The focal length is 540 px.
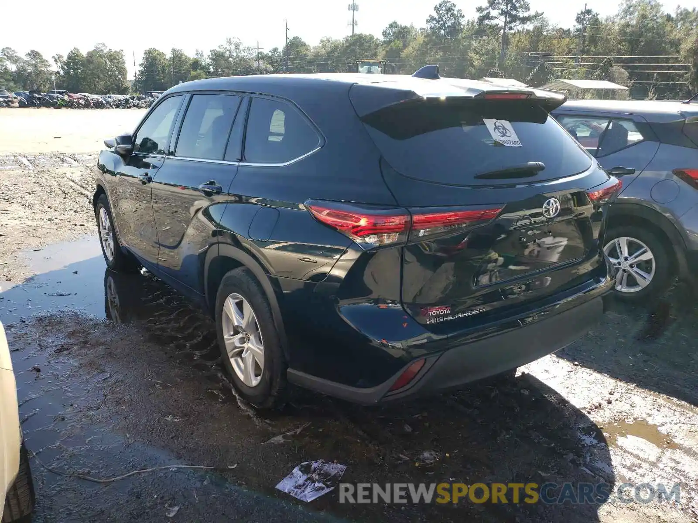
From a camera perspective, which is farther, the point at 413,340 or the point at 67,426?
the point at 67,426

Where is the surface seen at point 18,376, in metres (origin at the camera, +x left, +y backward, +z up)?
(2.24, -3.66, -0.78)

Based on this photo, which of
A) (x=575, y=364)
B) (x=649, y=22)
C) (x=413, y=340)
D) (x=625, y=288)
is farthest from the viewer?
(x=649, y=22)

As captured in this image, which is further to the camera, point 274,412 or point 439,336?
point 274,412

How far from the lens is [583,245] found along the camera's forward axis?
9.74 ft

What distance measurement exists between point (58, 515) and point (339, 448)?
135cm

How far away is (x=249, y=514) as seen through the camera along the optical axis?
8.00ft

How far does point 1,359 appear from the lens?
2.11 m

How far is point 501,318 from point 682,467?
1.27 m

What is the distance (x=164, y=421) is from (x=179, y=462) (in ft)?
1.40

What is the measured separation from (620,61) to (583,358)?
72.1 metres

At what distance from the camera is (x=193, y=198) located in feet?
11.5

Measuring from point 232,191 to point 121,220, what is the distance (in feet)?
7.77

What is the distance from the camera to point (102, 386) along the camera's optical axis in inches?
139

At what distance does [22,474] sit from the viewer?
2287 millimetres

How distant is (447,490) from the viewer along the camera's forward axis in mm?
2594

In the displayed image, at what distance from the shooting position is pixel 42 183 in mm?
10906

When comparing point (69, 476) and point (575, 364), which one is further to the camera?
point (575, 364)

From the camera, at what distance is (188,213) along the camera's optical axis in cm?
359

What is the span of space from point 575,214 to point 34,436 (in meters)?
3.19

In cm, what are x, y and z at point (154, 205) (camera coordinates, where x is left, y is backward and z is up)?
(150, -416, 44)

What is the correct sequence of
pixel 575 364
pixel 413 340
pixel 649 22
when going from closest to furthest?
pixel 413 340
pixel 575 364
pixel 649 22

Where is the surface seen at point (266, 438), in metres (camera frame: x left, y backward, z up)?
(0.45, -2.97, -0.98)
